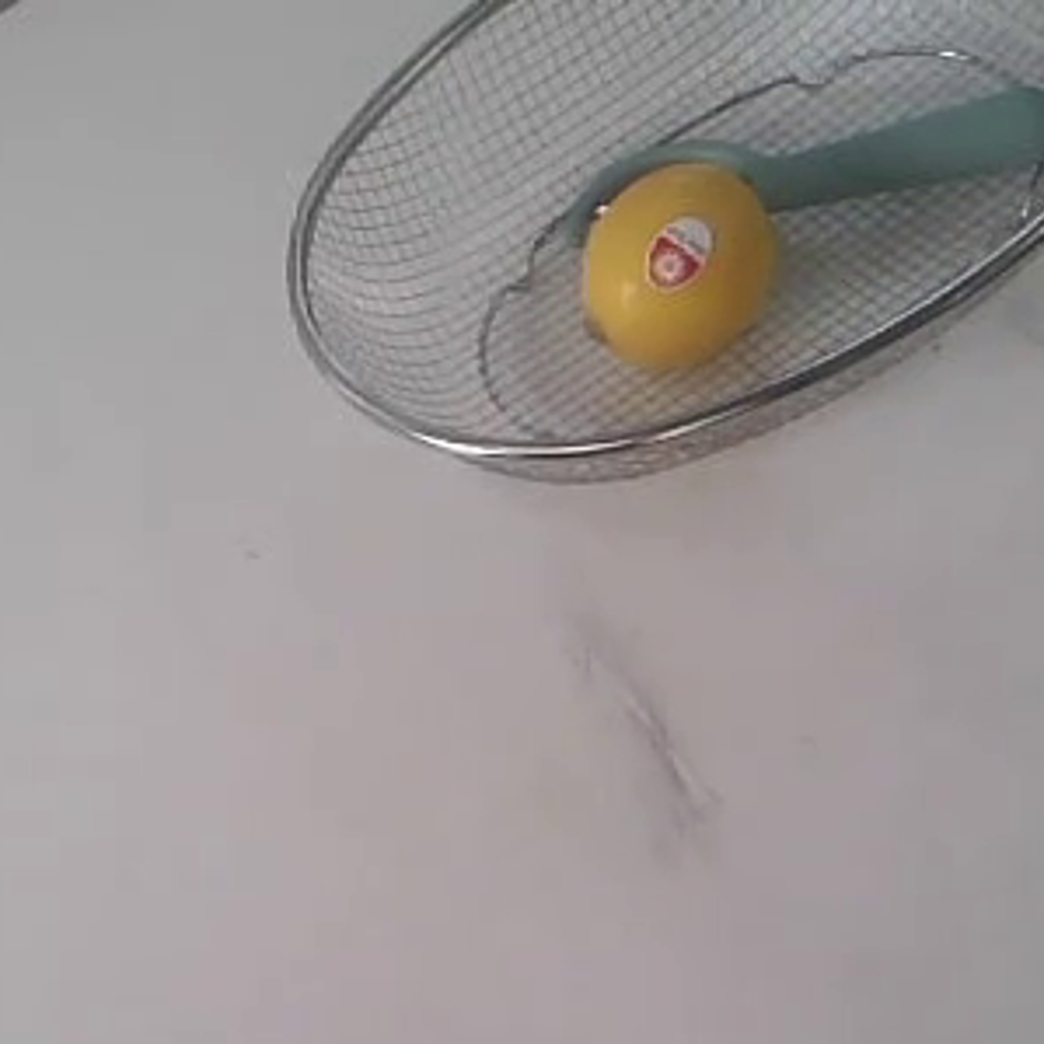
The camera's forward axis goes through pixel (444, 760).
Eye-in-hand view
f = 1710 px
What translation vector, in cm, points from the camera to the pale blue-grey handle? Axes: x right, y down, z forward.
(17.8, -20.0, 55.0)
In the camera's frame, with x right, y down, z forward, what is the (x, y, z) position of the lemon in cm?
(7.0, -14.9, 51.4)
